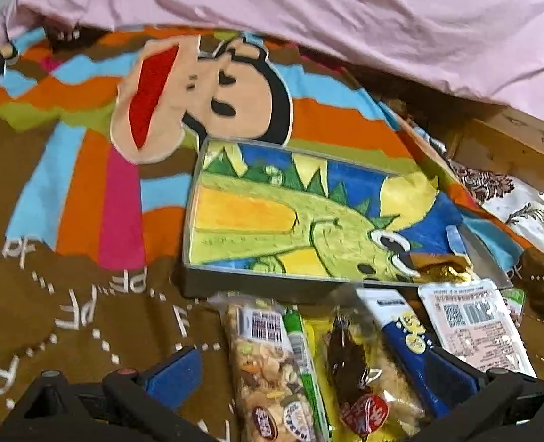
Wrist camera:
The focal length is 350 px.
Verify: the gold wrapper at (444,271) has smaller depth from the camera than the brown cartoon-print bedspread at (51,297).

no

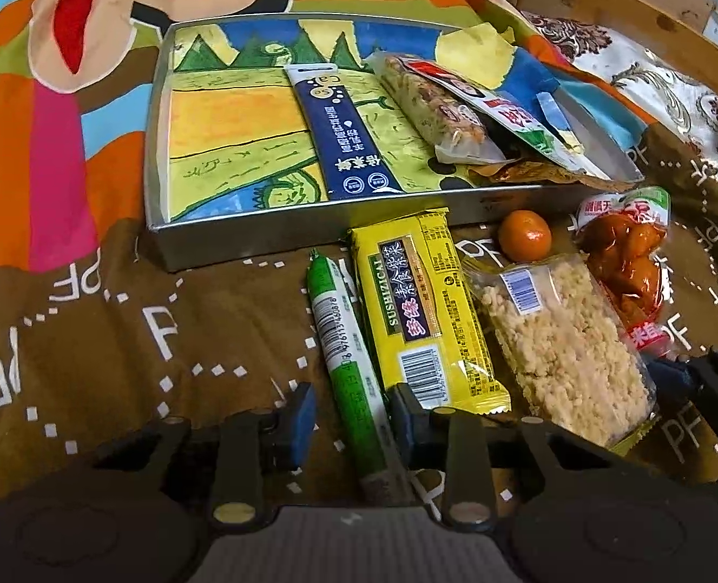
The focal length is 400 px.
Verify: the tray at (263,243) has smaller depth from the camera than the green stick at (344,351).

no

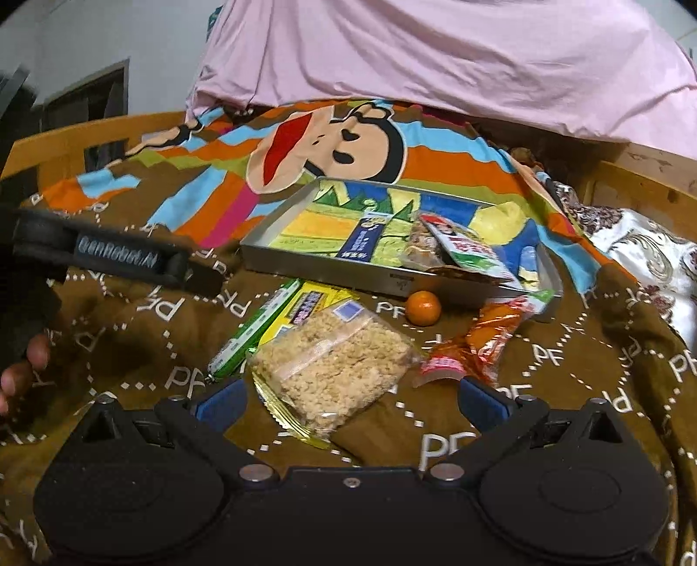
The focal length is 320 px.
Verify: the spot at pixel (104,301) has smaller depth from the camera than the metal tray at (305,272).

yes

